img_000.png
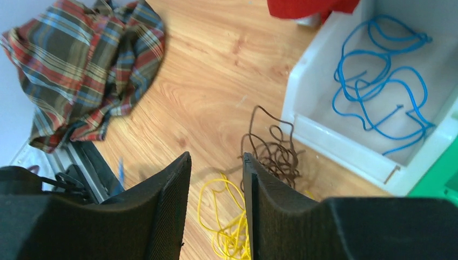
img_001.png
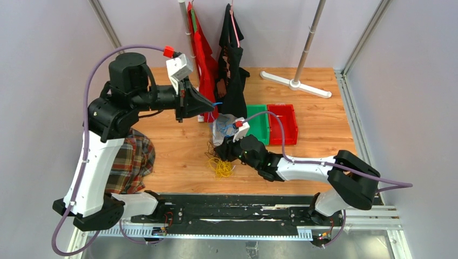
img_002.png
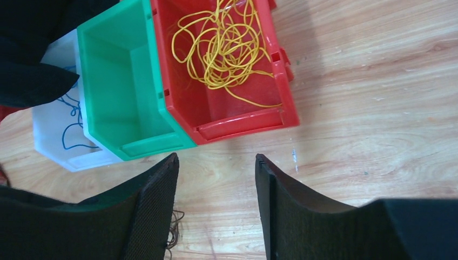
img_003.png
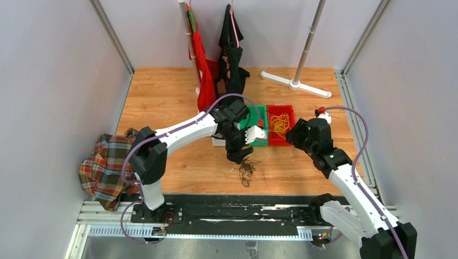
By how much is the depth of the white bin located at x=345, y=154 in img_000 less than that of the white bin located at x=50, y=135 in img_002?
14.3 cm.
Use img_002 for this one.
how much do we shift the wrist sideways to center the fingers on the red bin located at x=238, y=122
Right 1.8 cm.
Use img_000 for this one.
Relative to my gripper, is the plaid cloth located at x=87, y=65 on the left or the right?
Left.
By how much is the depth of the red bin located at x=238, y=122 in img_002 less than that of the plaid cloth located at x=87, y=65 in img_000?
13.4 cm.
